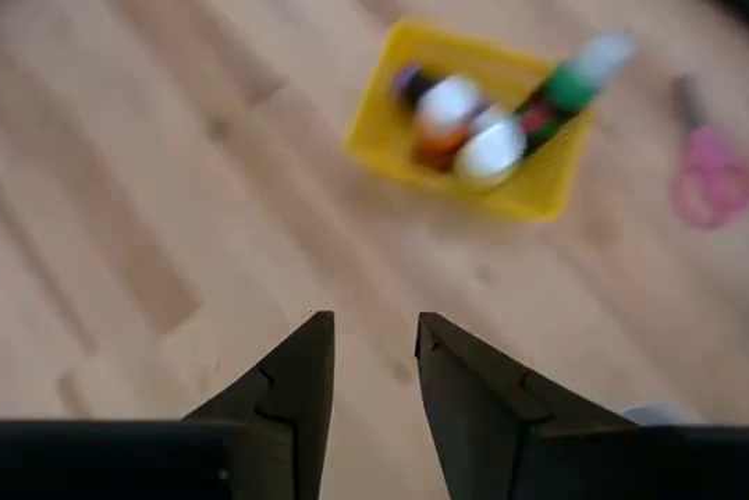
Query: how much do we translate the arm in the plane normal to the approach direction to target the basket seen at (508, 71)
Report lengths in cm.
Result: Right: 11.9cm, up: 6.4cm.
Query: Relative to my fingertips, how far to the side is the pink scissors seen at (716, 181), in cm?
Result: Right: 28.1cm.
Query: To point directly at the green bottle seen at (577, 82), which way does the arm need to shift in the wrist camera view, upward or downward?
Result: Up.
Query: Quick one: lateral offset from the jaws to the green bottle seen at (577, 82), in cm?
Result: Right: 14.6cm.
Query: Give the along-axis distance from the fingertip plane to the green bottle seen at (577, 82). Report lengths in cm.
Result: 21.4cm.
Query: how far forward along the approach axis is the basket seen at (508, 71) relative to the finger tips
Report lengths in cm.
Result: 26.6cm.
